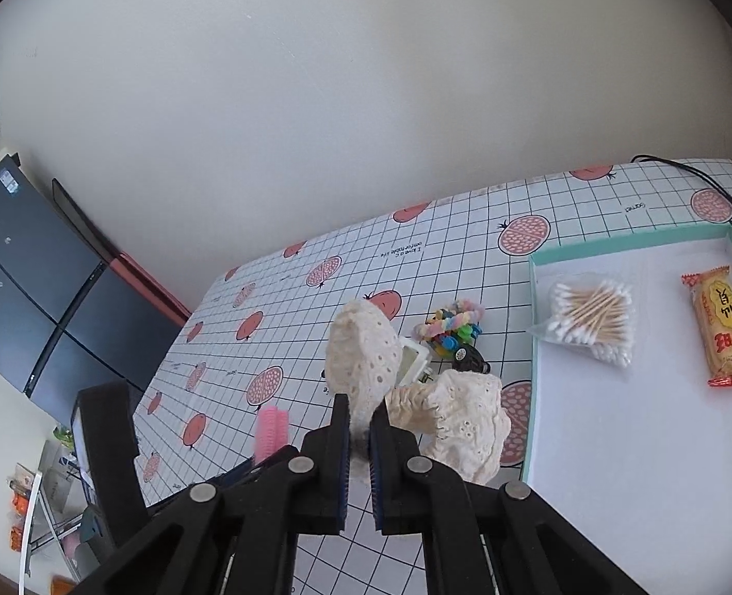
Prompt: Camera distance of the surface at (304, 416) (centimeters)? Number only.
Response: 33.0

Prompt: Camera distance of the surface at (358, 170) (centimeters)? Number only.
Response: 57.5

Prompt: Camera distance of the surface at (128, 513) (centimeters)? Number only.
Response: 8.3

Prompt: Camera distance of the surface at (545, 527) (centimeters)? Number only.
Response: 4.8

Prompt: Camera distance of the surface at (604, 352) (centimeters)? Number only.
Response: 18.0

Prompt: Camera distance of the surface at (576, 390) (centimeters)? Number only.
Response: 18.7

